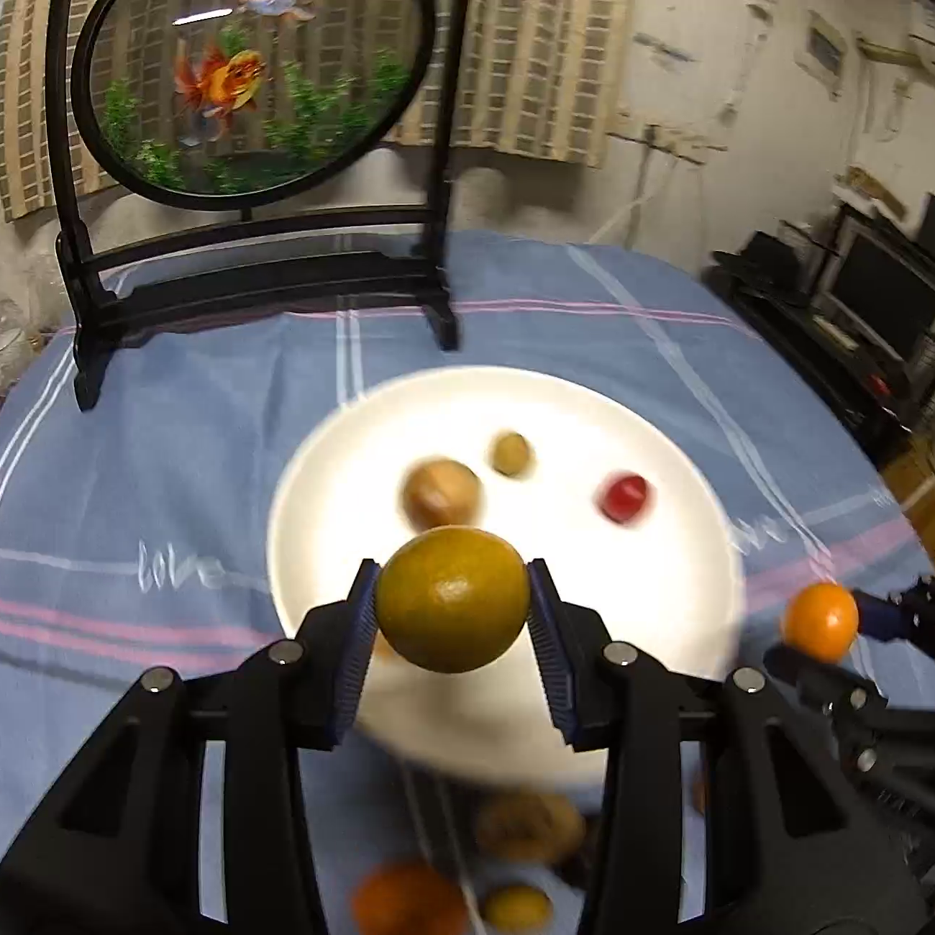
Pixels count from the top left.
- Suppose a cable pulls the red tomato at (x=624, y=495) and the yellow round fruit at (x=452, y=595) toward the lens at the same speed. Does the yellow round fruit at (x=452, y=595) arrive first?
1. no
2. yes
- 2
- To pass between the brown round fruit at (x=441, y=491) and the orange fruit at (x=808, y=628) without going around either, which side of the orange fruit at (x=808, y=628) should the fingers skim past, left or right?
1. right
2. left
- 2
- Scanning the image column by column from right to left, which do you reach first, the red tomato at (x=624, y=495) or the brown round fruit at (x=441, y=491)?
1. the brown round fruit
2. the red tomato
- 2
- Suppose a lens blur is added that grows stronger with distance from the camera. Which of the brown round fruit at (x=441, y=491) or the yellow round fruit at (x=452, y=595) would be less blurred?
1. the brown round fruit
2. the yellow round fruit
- 2
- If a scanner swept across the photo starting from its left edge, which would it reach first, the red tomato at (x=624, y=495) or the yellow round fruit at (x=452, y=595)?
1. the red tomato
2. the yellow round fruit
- 2
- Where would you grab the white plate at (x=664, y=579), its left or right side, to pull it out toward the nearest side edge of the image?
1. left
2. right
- 2
